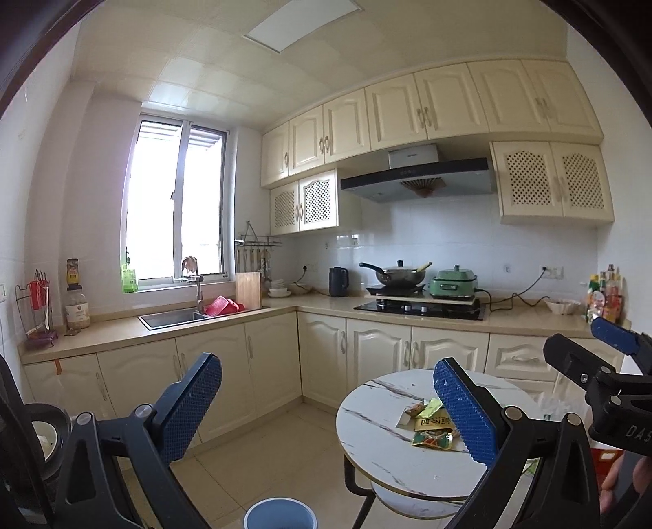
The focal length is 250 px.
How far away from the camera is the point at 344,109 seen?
154.4 centimetres

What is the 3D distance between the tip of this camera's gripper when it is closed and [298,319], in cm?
164.9

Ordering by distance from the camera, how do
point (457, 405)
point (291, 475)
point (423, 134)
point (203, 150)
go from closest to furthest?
point (457, 405)
point (291, 475)
point (423, 134)
point (203, 150)

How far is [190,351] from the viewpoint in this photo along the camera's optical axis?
1.13 metres

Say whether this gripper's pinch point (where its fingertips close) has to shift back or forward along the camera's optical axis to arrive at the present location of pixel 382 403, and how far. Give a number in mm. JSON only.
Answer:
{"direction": "forward", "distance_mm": 392}

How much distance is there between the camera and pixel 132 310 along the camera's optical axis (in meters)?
1.31

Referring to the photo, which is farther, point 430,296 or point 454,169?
point 430,296

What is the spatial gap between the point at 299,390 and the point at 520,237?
6.101 feet

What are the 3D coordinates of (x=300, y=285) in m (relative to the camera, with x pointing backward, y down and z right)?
(-2.340, -0.001, -0.241)

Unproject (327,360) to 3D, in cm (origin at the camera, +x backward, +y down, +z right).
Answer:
(-163.1, 48.3, 0.6)

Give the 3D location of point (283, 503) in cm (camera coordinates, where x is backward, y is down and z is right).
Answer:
(-67.1, 78.0, -15.7)

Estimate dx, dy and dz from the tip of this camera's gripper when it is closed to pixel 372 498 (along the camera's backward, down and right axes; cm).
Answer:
(-44.4, 60.7, 13.7)

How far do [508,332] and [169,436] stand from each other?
1.25m

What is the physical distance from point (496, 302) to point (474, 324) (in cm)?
50.8

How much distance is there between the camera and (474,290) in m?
1.34

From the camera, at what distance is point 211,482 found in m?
0.91

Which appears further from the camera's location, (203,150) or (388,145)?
(203,150)

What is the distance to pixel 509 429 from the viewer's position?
57 millimetres

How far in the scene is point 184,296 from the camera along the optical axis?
1617mm

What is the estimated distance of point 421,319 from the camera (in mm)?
1227

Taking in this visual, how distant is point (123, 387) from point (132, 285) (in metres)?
0.76

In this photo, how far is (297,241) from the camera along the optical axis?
8.153 feet

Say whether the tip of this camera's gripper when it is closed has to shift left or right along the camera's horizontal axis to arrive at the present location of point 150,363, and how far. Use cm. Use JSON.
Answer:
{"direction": "left", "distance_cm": 81.3}

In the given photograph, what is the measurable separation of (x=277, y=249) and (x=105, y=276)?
4.949 feet

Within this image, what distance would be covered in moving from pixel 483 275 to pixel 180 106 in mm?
2580

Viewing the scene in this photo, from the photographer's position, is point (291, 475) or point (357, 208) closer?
point (291, 475)

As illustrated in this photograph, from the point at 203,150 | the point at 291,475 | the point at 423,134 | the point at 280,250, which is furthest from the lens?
the point at 280,250
